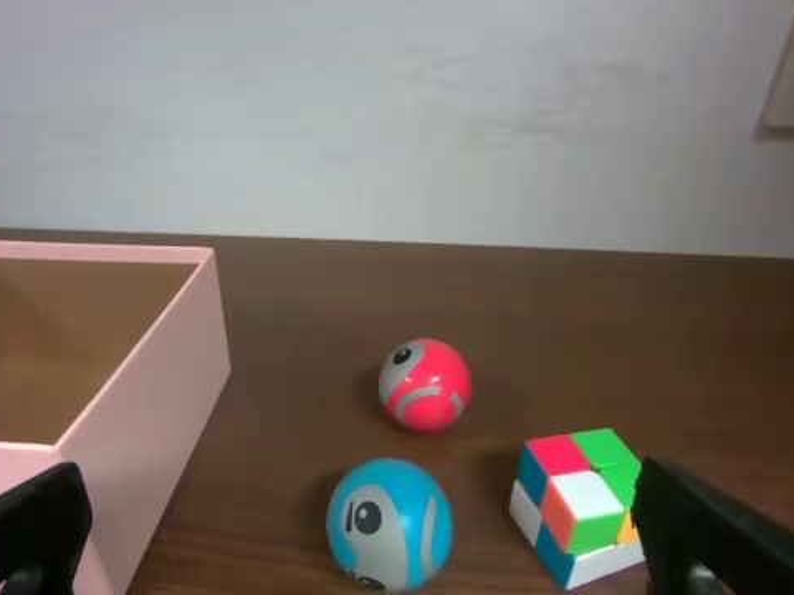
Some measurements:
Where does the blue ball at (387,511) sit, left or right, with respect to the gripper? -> Right.
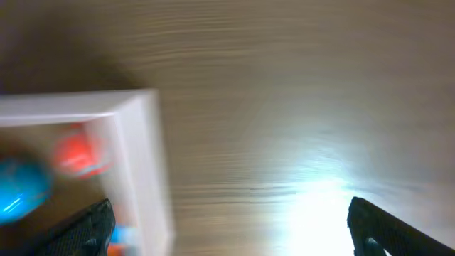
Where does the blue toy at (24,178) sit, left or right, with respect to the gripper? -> Left.
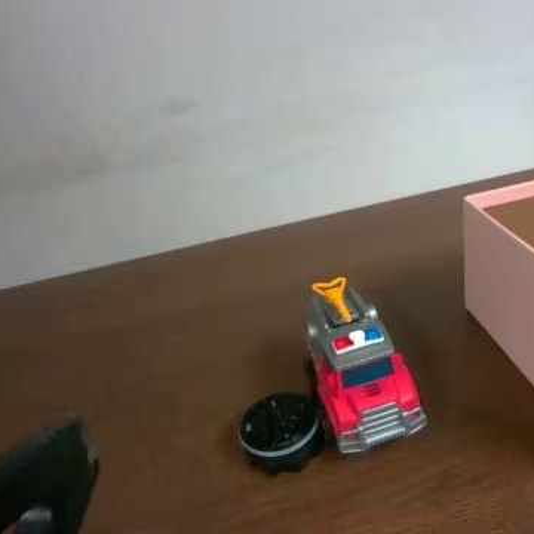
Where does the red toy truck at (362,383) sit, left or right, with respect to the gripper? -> Right.
